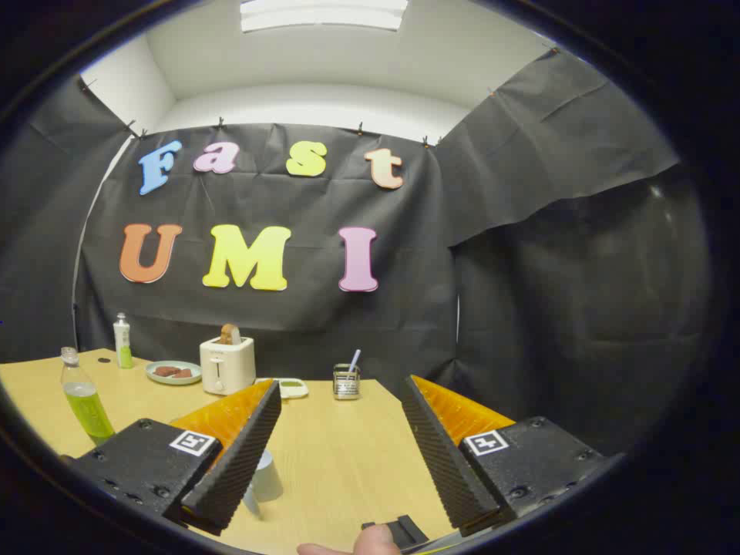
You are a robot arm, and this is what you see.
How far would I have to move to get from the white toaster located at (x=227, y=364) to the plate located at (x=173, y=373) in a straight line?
My estimate is 28.3 cm.

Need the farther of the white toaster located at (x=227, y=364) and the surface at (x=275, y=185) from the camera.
My answer is the surface at (x=275, y=185).

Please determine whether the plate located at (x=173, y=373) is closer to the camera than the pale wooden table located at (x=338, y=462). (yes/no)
no

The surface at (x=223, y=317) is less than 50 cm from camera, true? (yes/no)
no

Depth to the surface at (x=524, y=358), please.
About 65.3 cm from the camera.

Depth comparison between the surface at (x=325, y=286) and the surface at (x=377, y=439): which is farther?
The surface at (x=325, y=286) lies farther out.

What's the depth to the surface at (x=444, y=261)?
About 106.9 cm from the camera.

